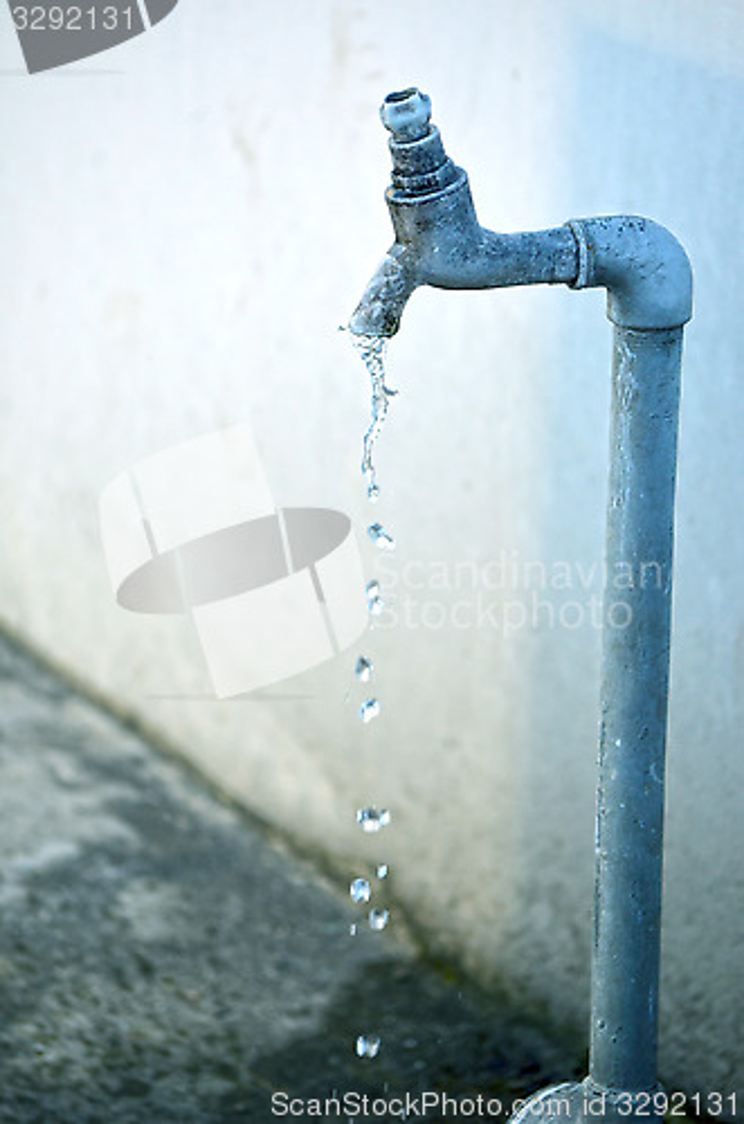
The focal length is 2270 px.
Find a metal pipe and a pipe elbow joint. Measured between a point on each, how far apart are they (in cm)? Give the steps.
Metal pipe: pixel (628, 549), depth ≈ 73.6 cm
Pipe elbow joint: pixel (634, 270), depth ≈ 71.6 cm
Gap across the image ≈ 8.8 cm
Depth gap = 73.6 − 71.6 = 2.0 cm
Distance = √(gap across the image² + depth gap²) = √(8.8² + 2.0²) = 9.0 cm
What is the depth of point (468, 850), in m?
1.063
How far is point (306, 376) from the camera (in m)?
1.098
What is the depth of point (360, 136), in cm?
103.1
